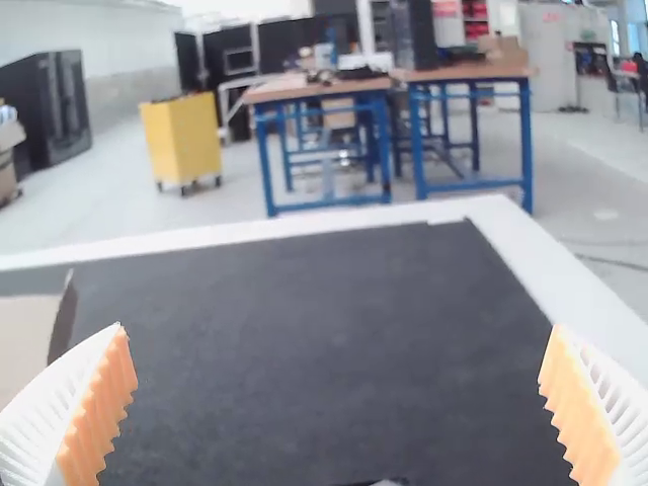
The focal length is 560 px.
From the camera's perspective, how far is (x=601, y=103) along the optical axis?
23.018ft

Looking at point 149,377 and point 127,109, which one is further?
point 127,109

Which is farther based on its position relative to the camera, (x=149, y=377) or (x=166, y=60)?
(x=166, y=60)

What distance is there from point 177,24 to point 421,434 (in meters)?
9.757

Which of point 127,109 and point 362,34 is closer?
point 362,34

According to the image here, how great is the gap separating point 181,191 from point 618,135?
193.98 inches

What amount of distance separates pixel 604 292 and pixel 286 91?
2.516 m

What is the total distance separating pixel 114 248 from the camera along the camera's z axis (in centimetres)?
108.0

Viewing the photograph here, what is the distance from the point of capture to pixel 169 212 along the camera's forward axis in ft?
13.813

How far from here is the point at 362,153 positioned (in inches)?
177.84

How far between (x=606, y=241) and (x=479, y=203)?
217.4cm

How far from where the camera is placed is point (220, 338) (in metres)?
0.656

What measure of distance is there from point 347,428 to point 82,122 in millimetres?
7874

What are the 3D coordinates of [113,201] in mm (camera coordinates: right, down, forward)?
(-2001, -488, 4772)

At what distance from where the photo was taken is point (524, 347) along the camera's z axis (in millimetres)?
550

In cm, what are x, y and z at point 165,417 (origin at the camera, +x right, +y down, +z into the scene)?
(-16.2, 15.9, 50.4)

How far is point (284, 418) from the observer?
0.490m

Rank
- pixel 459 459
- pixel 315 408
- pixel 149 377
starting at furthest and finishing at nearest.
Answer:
pixel 149 377 > pixel 315 408 > pixel 459 459

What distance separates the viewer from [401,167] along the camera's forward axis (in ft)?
14.908

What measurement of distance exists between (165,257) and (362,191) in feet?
9.981

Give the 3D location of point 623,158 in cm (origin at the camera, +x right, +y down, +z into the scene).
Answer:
(284.6, -94.4, 467.5)

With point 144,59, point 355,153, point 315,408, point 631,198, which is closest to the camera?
point 315,408

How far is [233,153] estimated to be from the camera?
20.384 ft
